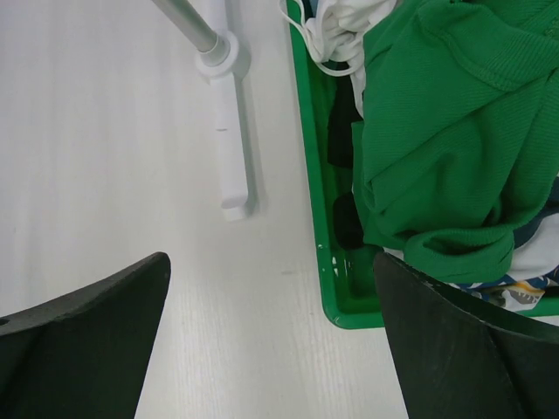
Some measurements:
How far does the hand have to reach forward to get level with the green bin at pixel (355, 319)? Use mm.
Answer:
21
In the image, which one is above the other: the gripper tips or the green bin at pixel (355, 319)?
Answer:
the gripper tips
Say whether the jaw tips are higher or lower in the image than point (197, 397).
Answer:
higher
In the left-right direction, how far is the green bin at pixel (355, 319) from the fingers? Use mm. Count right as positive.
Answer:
60
